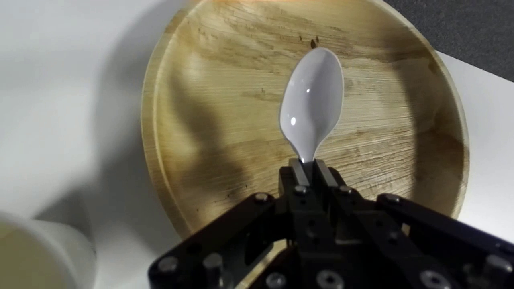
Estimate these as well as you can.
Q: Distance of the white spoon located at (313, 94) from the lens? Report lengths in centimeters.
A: About 16.8 centimeters.
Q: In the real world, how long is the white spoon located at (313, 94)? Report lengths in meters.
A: I'd guess 0.063 meters.
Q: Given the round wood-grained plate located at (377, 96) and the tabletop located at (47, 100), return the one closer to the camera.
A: It looks like the tabletop is nearer.
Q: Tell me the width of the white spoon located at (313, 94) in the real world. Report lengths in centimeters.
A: Maybe 3.8 centimeters.
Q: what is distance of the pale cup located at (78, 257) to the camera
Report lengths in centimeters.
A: Estimated at 14.5 centimeters.
